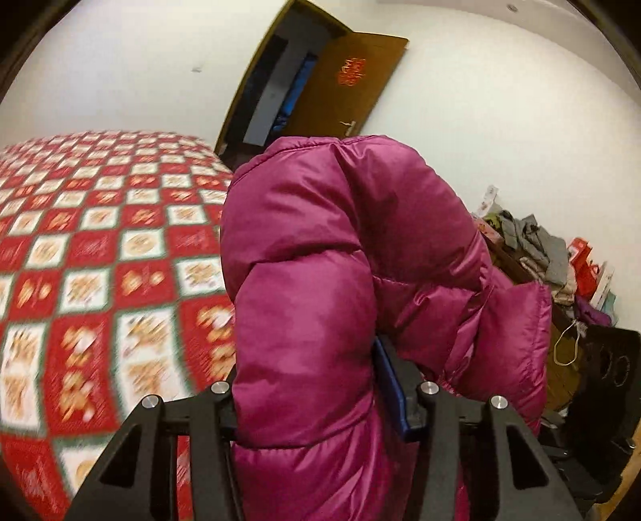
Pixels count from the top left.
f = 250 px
Query: What's the camera depth reading for the brown door located at <345, 84>? Answer in feet. Tell me briefly.
Result: Roughly 6.5 ft.
Query: What's the camera depth reading for the magenta puffer jacket located at <341, 257>? Answer in feet. Tell me briefly.
Result: Roughly 0.3 ft.
Query: What's the camera depth reading for the point at <487, 187>? Answer in feet. Tell me briefly.
Result: Roughly 4.6 ft.
Query: What's the camera depth reading for the point at <206, 288>? Answer in feet. Tell me briefly.
Result: Roughly 1.1 ft.
Query: What's the camera depth reading for the point at <299, 84>? Answer in feet. Tell me briefly.
Result: Roughly 10.0 ft.
Query: What's the camera depth reading for the point at <368, 82>? Answer in feet. Tell me briefly.
Result: Roughly 5.9 ft.
Query: Work out how far the point at <256, 132> is from the camera's viewpoint. Answer in feet. Tell me briefly.
Result: Close to 11.3 ft.
